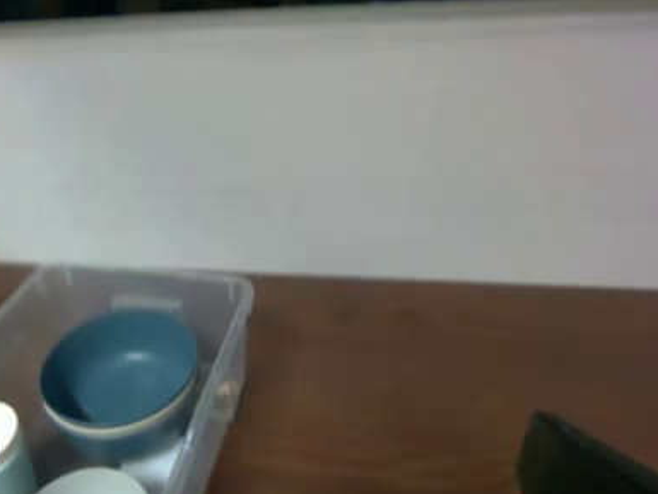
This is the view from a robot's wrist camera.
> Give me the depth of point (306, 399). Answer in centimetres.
about 66 centimetres
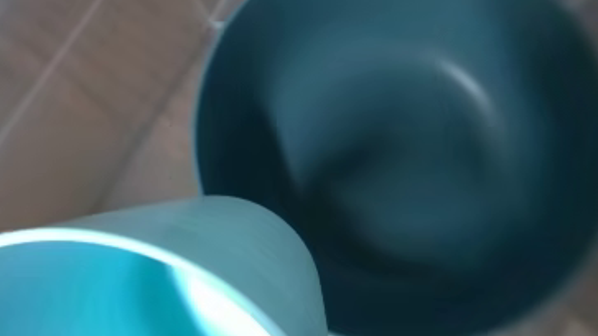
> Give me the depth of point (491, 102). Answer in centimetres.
about 26 centimetres
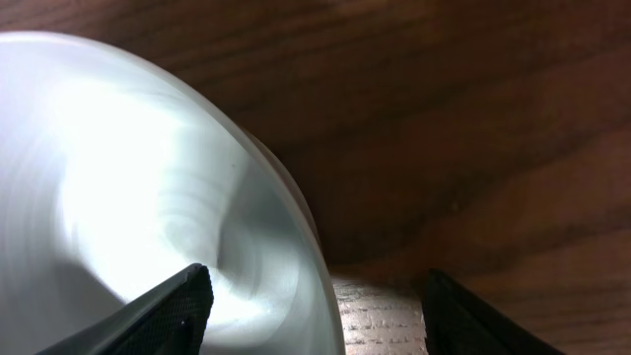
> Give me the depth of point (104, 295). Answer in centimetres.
about 12 centimetres
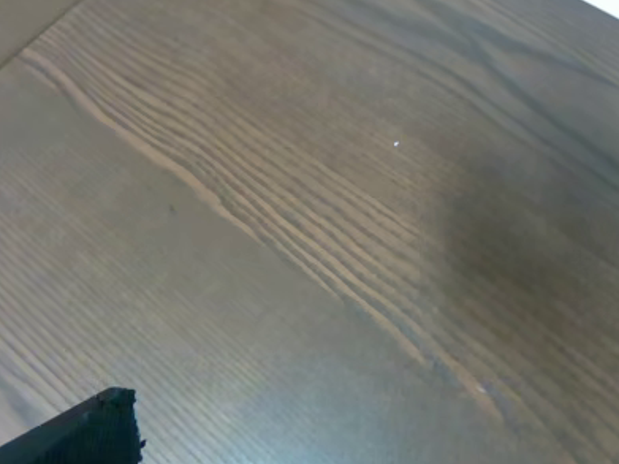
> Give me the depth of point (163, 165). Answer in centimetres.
about 44 centimetres
